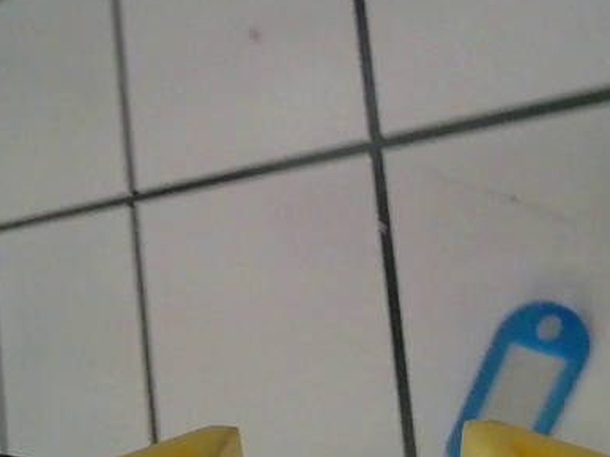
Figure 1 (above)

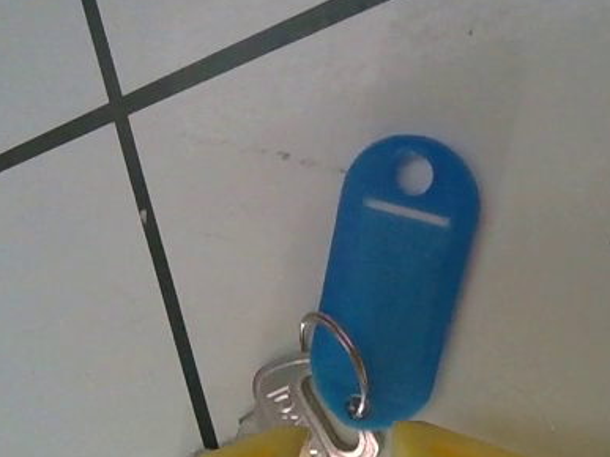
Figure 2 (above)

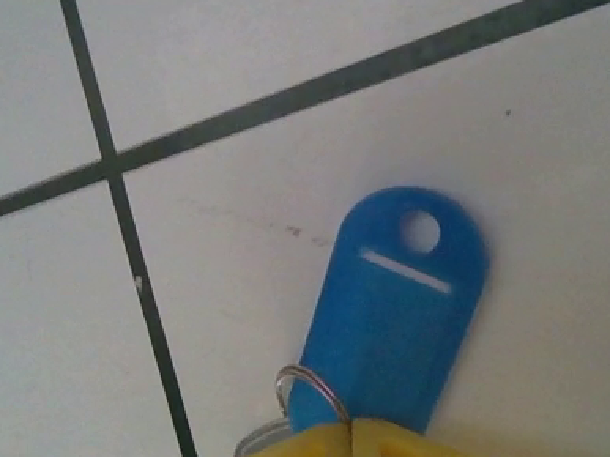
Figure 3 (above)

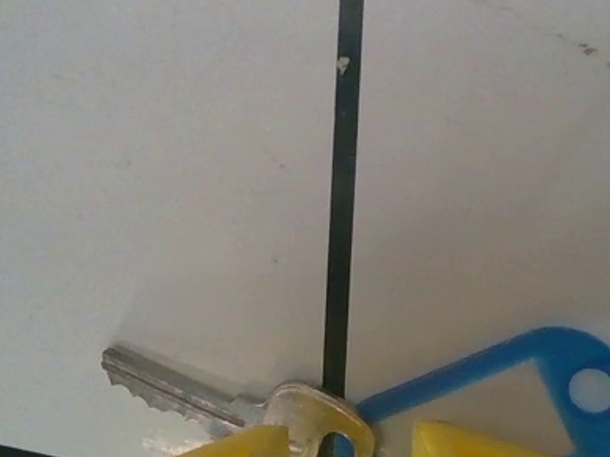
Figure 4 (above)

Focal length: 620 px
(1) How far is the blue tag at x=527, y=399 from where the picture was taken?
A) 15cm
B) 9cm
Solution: B
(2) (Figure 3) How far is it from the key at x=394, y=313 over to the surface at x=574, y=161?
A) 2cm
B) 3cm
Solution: B
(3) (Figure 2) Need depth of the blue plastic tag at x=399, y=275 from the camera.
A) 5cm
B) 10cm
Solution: B
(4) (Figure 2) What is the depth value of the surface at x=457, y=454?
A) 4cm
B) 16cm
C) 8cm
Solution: C
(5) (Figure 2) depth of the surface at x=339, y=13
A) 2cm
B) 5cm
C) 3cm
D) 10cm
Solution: D
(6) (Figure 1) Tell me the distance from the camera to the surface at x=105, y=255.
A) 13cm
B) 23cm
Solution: B
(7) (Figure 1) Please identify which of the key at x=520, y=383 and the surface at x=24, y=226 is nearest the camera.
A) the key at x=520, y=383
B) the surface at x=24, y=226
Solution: A
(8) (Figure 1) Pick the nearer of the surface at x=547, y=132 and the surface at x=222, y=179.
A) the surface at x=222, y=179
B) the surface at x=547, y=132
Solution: B
